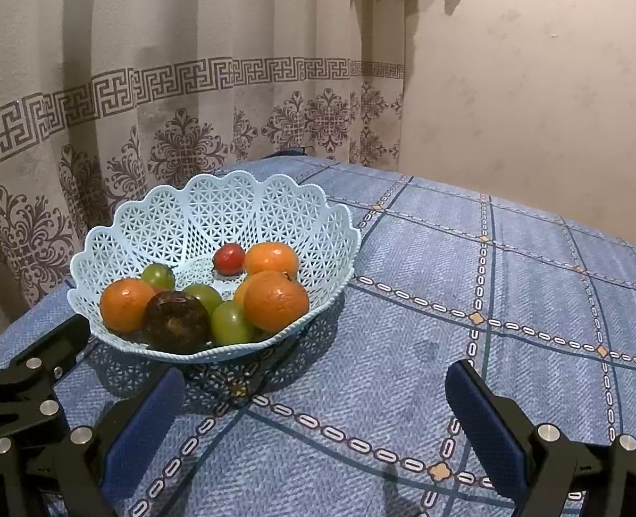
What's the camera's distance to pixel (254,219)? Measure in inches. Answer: Around 12.1 in.
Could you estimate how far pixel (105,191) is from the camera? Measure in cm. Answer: Around 30.9 cm.
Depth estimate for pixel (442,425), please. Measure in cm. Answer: Around 16.3 cm.
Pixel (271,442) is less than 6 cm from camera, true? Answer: No.
